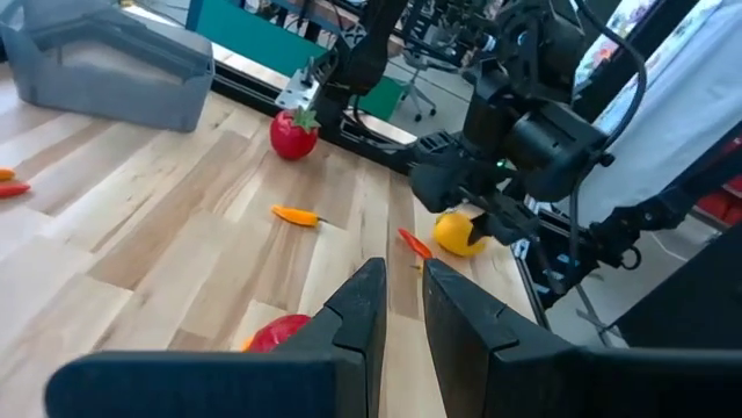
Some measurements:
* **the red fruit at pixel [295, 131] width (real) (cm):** 6.4
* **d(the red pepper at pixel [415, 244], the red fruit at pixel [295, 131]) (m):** 0.220
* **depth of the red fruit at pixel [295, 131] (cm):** 50.4
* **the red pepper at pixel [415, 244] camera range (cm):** 49.9
